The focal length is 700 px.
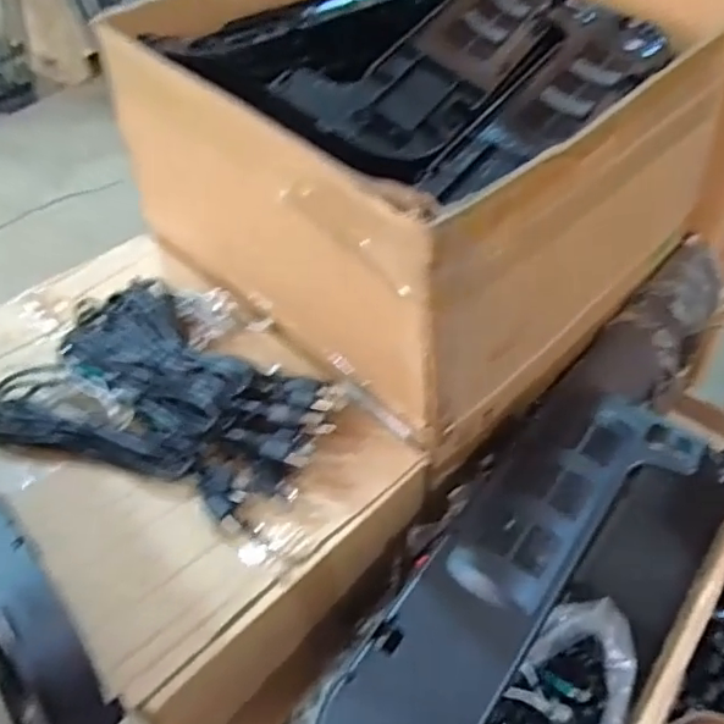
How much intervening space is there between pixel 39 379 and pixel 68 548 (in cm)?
21.9

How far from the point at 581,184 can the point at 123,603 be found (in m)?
0.558

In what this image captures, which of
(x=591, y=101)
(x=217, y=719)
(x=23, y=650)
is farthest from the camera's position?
(x=591, y=101)

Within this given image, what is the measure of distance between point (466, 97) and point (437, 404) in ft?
1.097

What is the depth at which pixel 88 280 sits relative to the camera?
922 mm

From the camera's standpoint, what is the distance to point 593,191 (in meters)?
0.680

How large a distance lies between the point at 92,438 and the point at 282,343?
0.232 meters

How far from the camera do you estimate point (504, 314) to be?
66.9cm

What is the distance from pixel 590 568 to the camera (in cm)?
96.3

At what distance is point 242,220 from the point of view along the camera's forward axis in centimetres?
81.7

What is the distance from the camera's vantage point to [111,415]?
0.755 meters

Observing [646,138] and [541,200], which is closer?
[541,200]

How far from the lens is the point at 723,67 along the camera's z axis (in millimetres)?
779

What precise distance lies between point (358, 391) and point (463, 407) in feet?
0.405

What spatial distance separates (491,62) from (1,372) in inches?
25.94

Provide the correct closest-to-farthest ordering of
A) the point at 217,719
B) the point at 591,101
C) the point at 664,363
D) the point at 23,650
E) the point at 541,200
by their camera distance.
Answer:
the point at 23,650 → the point at 541,200 → the point at 217,719 → the point at 591,101 → the point at 664,363

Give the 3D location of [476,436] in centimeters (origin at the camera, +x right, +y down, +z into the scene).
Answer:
(12.7, 8.1, 77.1)

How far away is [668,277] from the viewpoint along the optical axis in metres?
0.954

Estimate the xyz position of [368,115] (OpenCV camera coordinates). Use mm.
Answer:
(6, -246, 691)

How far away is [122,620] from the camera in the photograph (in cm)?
61.4

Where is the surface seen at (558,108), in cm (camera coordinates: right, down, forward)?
(21.4, -27.6, 74.3)

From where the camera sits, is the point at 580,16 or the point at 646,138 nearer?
the point at 646,138

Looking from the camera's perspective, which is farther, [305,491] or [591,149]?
[305,491]
